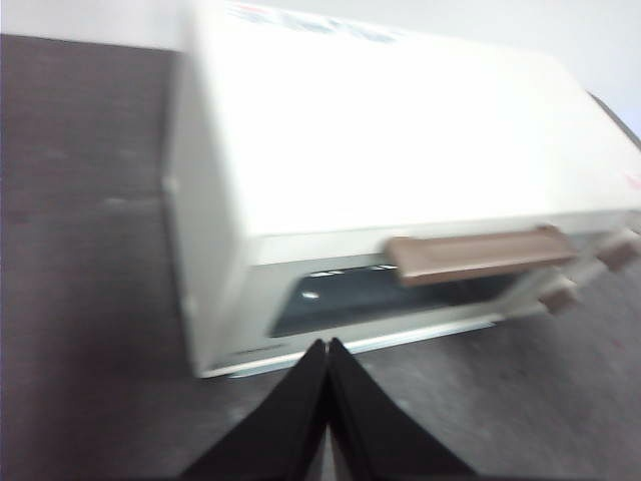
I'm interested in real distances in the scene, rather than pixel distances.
The spot at pixel (459, 150) and the spot at pixel (9, 228) are 37.0 centimeters apart.
The distance from the spot at pixel (19, 266) to the cream-white toaster oven at pixel (400, 180) is 31.6 centimeters.
The z-distance from the camera to the cream-white toaster oven at pixel (400, 180) is 26.0 centimeters.
Of the spot at pixel (19, 266) and the spot at pixel (206, 332), the one farther from the camera is the spot at pixel (19, 266).
From the spot at pixel (229, 134) to the spot at pixel (491, 462) it is 35.0 centimeters.
Ranking the spot at pixel (229, 134) and the spot at pixel (459, 150) by depth, the farther comes out as the spot at pixel (459, 150).
The camera is separated from the spot at pixel (491, 462) by 39.6 centimeters.
The spot at pixel (9, 228) lies at roughly 38.7 centimeters from the camera.
